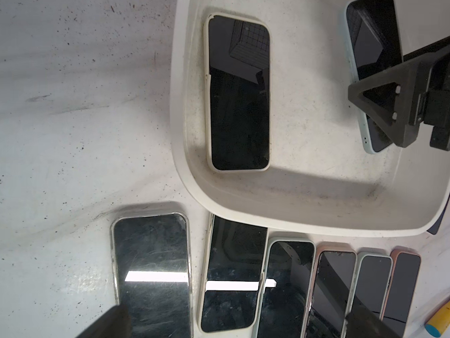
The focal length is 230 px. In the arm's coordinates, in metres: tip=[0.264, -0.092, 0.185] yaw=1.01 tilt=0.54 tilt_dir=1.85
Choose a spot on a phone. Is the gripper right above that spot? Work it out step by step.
Phone: at (236, 37)
Spot straight below the gripper: (186, 229)
Error right in the picture: about 0.056 m
Error up in the picture: about 0.192 m
Picture right, in the arm's axes = (cos(yaw), sin(yaw)) = (cos(1.01), sin(1.01)) = (0.532, 0.847)
Picture up, in the arm's axes = (-sin(yaw), cos(yaw)) = (-0.847, 0.532)
Move = error right * picture right + error up * picture up = 0.056 * (0.532, 0.847) + 0.192 * (-0.847, 0.532) = (-0.133, 0.150) m
Target = tip + move = (0.264, -0.092) + (-0.133, 0.150) = (0.131, 0.058) m
Length of the move = sqrt((-0.133)^2 + 0.150^2) = 0.200 m
Lined up (within 0.02 m)? 0.200 >= 0.02, so no
